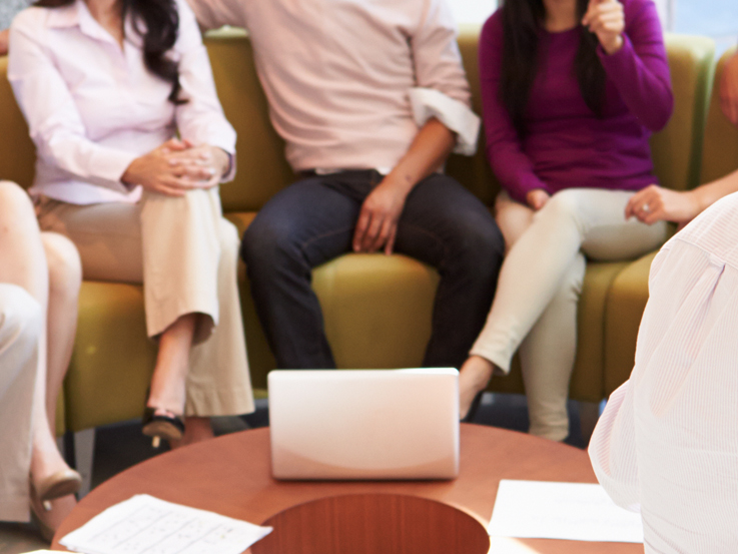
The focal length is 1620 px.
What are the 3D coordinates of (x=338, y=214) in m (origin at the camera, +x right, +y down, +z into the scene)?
(-0.07, -0.15, 3.83)

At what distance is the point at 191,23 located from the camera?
4007 millimetres

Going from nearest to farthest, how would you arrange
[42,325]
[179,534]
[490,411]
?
[179,534], [42,325], [490,411]

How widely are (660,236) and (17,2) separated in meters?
2.28

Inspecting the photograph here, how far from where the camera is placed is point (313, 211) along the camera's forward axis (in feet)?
12.5

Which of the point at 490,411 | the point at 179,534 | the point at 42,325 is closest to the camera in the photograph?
the point at 179,534

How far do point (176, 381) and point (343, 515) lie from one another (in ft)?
2.94

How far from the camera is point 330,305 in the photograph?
371 cm

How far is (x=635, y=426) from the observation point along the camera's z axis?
1489 mm

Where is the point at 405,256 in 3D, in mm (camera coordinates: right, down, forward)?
(85, -47, 3796)

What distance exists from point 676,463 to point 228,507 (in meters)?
1.47

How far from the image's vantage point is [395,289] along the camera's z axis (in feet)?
12.2

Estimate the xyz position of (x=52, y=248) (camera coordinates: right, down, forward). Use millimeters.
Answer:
(-696, -61, 3578)

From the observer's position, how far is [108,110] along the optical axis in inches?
151

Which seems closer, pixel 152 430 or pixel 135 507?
pixel 135 507

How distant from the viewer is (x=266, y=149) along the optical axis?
13.7 ft

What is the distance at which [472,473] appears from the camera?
2.86m

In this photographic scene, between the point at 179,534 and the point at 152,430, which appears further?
the point at 152,430

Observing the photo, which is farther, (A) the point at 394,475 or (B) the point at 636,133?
(B) the point at 636,133

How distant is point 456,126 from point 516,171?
204 millimetres

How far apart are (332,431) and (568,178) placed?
4.26 feet

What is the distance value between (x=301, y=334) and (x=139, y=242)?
0.43 meters

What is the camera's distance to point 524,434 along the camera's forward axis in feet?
9.96
